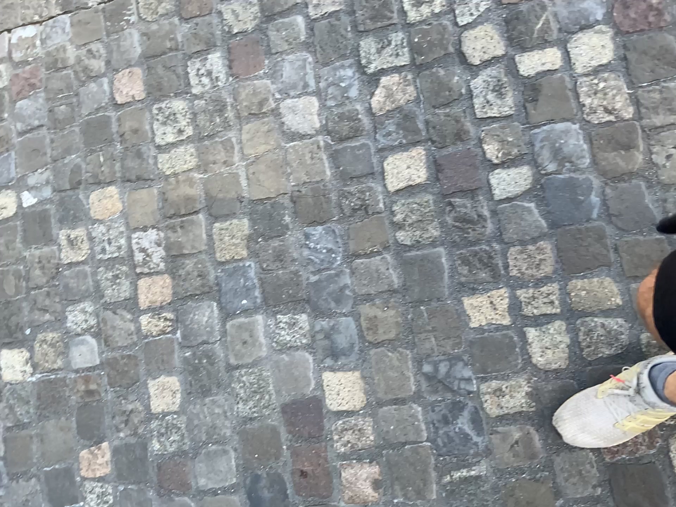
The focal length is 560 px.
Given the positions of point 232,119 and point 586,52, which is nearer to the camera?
point 586,52

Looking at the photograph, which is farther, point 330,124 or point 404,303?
point 330,124

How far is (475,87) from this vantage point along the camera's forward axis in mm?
1211

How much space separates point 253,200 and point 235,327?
0.97 feet

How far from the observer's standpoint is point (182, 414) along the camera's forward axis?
128cm

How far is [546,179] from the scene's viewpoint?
3.77ft

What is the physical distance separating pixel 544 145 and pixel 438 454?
2.19 ft

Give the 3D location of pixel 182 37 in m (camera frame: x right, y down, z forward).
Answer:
(-0.39, -0.54, 1.42)

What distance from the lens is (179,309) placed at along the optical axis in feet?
4.30

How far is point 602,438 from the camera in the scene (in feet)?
3.39

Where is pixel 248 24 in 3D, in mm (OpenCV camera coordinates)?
(-216, -559, 1373)

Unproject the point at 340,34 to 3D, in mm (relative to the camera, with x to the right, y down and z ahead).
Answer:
(9, -507, 1305)

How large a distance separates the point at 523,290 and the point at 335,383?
0.43 m

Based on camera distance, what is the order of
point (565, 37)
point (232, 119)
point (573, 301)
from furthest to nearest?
point (232, 119)
point (565, 37)
point (573, 301)

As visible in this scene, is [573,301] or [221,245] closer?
[573,301]

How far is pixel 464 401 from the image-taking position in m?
1.13

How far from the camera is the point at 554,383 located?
1098 mm

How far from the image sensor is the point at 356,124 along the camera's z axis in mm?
1266

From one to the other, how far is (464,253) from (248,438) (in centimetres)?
62

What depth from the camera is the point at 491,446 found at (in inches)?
43.7

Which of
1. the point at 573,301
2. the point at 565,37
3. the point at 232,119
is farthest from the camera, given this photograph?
the point at 232,119

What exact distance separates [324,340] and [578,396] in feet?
1.68

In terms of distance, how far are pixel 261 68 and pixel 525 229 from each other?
72cm
